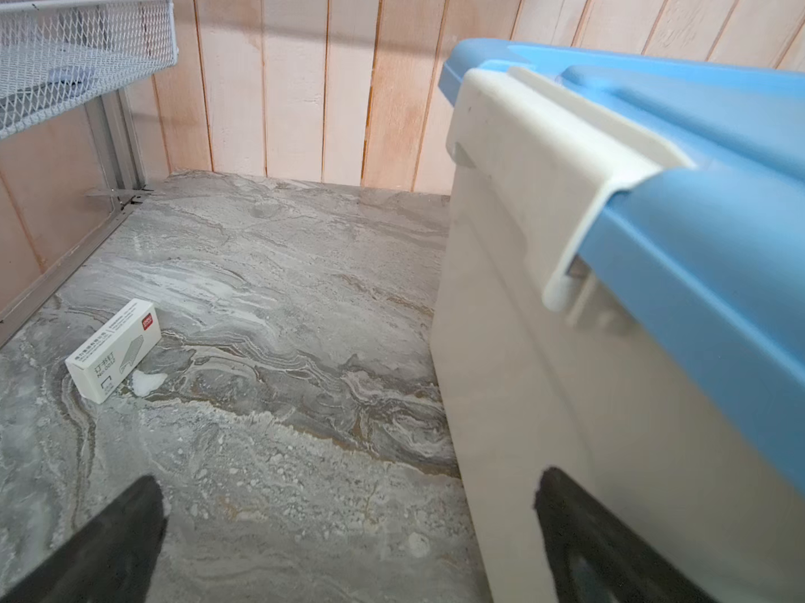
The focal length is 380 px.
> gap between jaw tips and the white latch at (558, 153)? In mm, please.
91 millimetres.
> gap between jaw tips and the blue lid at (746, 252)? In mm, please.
88 millimetres.
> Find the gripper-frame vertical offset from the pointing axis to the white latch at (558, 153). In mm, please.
Up by 72 millimetres.
